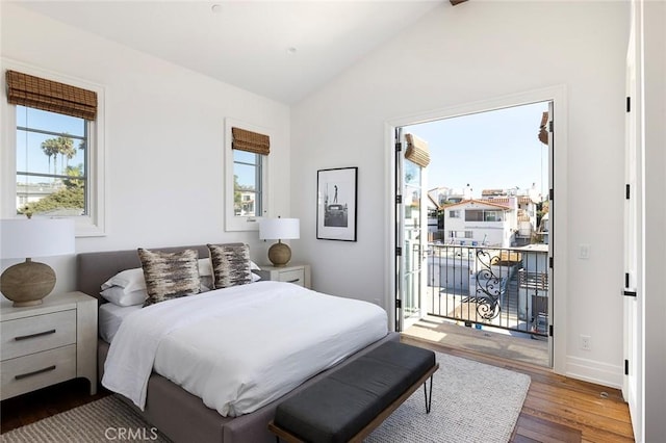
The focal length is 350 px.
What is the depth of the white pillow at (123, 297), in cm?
277.5
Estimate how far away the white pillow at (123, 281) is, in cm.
282.5
